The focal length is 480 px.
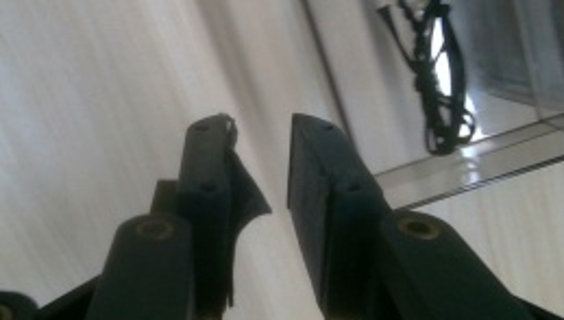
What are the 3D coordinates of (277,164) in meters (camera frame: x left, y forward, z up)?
(0.003, 0.238, -0.002)

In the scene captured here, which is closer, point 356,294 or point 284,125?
point 356,294

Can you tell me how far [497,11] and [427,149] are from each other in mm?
72

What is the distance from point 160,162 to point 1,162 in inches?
3.07

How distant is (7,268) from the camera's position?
0.23 m

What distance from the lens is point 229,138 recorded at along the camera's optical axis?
0.10m

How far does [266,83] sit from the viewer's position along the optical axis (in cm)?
22.4

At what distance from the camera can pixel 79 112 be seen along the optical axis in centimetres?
21.4

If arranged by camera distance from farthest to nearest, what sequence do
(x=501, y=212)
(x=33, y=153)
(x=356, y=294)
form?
(x=501, y=212)
(x=33, y=153)
(x=356, y=294)

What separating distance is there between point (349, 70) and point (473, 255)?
0.17m

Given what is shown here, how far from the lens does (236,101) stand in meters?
0.22

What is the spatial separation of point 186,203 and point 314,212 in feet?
0.08

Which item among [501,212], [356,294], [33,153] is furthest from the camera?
[501,212]

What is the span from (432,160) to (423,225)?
183 millimetres

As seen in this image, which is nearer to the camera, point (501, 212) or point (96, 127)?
point (96, 127)

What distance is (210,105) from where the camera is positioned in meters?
0.22

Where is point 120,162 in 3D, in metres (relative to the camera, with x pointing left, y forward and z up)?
(0.079, 0.225, -0.001)

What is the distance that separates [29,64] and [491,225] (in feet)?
0.81

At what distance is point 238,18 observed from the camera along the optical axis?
0.21 m

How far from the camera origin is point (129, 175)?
22.8 cm

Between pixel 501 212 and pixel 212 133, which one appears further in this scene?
pixel 501 212

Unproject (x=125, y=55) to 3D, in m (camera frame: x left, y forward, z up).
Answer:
(0.072, 0.209, 0.048)

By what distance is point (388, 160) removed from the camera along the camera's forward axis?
248 mm
